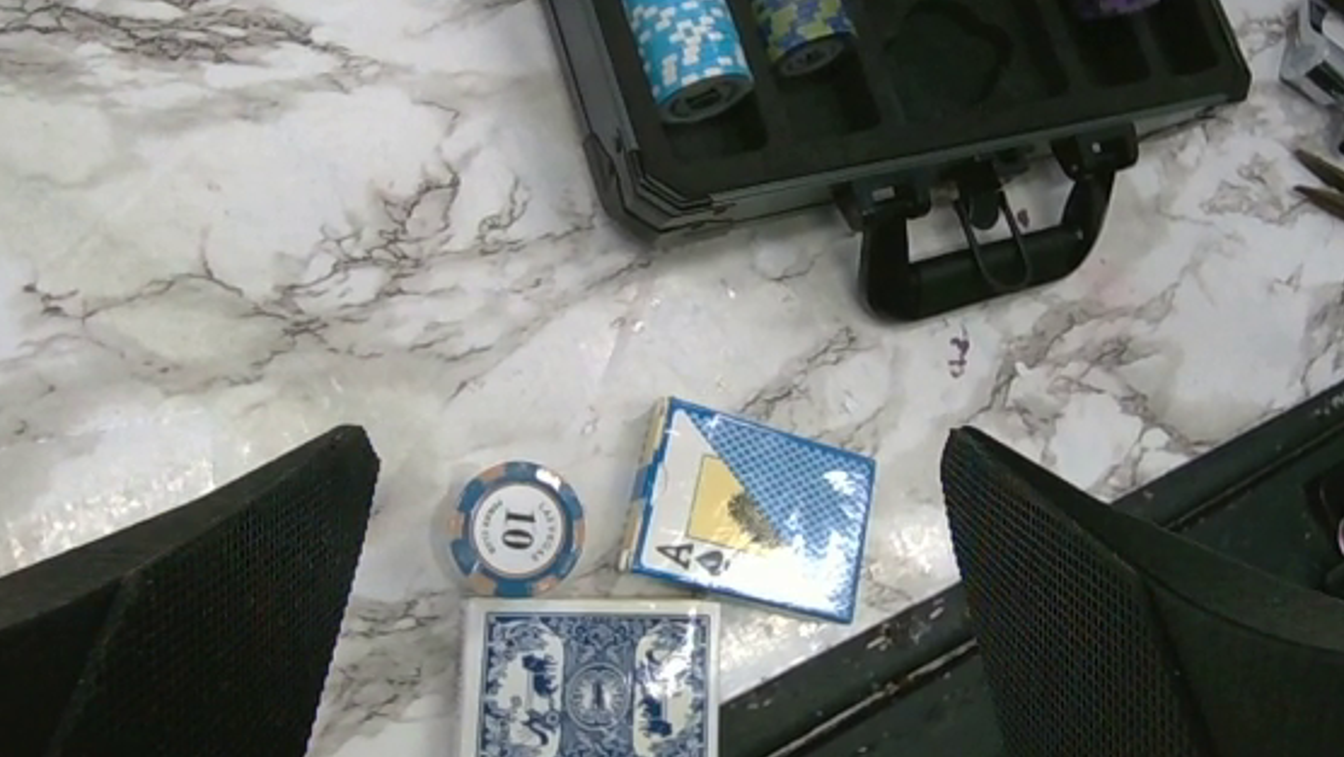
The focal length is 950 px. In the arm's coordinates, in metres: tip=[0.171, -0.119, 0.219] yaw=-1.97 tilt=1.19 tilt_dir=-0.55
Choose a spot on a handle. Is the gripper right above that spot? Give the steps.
Handle: at (902, 291)
Going straight down, the gripper lands at: (511, 525)
Offset right in the picture ≈ 0.166 m
Offset up in the picture ≈ 0.106 m
Picture right, in the arm's axes = (cos(yaw), sin(yaw)) = (cos(-1.97), sin(-1.97)) = (-0.389, -0.921)
Picture up, in the arm's axes = (-sin(yaw), cos(yaw)) = (0.921, -0.389)
Move = offset right × picture right + offset up × picture up = 0.166 × (-0.389, -0.921) + 0.106 × (0.921, -0.389) = (0.033, -0.194) m
New position = tip + move = (0.171, -0.119) + (0.033, -0.194) = (0.204, -0.313) m
Distance to move = √(0.033² + (-0.194)²) = 0.197 m
Lined up (within 0.02 m)? 0.197 ≥ 0.02, so no
